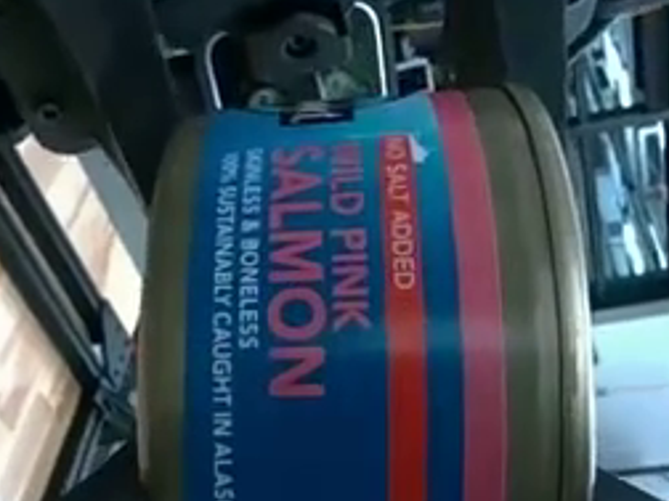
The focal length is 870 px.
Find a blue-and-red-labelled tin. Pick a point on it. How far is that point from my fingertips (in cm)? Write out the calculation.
Where the fingertips would meet: pixel (358, 488), depth ~ 10.9 cm
Blue-and-red-labelled tin: pixel (365, 353), depth ~ 8.7 cm
Ahead = object depth - fingertip depth = 8.7 - 10.9 = -2.2 cm
Right of the fingertips ~ -0.1 cm
Down from the fingertips ~ -1.7 cm
Total distance = sqrt(ahead**2 + right**2 + down**2) = sqrt((-2.2)**2 + (-0.1)**2 + (-1.7)**2) = 2.8 cm
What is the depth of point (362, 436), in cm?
8.6
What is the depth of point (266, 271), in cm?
9.0
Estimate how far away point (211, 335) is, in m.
0.09
